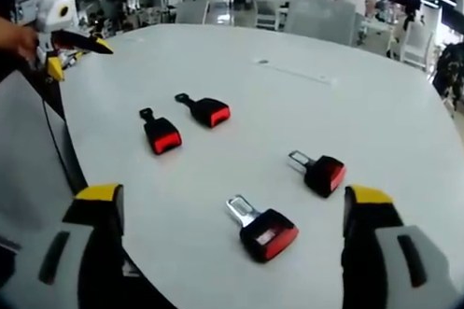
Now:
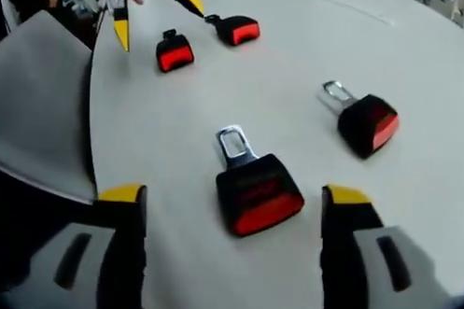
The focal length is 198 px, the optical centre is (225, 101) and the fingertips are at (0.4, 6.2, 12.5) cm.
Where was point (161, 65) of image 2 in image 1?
[154, 149]
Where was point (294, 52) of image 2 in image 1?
[259, 128]
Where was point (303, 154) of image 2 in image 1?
[286, 203]
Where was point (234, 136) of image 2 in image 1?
[240, 201]
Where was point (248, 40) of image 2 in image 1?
[222, 121]
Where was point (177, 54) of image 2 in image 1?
[168, 139]
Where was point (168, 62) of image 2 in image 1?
[161, 146]
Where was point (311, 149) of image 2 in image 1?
[289, 199]
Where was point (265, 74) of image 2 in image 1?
[242, 150]
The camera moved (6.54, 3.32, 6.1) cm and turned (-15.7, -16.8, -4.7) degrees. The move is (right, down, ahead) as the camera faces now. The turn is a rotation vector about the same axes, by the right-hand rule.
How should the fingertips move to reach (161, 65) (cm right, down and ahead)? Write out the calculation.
Match in image 1: (154, 149)
Lens distortion: small
Corrected for the turn = (154, 149) rotated by (15.7, 16.8, 4.7) degrees = (215, 89)
Parallax in x = 215 − 161 = 54 px
Pixels from centre = 215 − 225 = -10 px
Depth = (focal length × move right − pixels from centre × move ahead) ÷ parallax = (198 × 6.54 − (-10) × 6.1) ÷ 54 = (1294.92 − (-61)) ÷ 54 = 1355.92 ÷ 54 = 25.1 cm
Right of the camera ≈ -8.5 cm
Down from the camera ≈ -4.8 cm
Offset = (right, down, depth) − fingertips = (-8.5, -4.8, 25.1) − (0.4, 6.2, 12.5) = (-8.9, -11.0, 12.6) cm
Between the fingers? no
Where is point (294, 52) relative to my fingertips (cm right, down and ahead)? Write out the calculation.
Match in image 1: (259, 128)
Lens distortion: too large to triangulate
Depth by eye ≈ 26.0 cm
Right of the camera ≈ 9.7 cm
Down from the camera ≈ -6.9 cm
Offset = (right, down, depth) − fingertips = (9.7, -6.9, 26.0) − (0.4, 6.2, 12.5) = (9.3, -13.1, 13.5) cm
Between the fingers? no
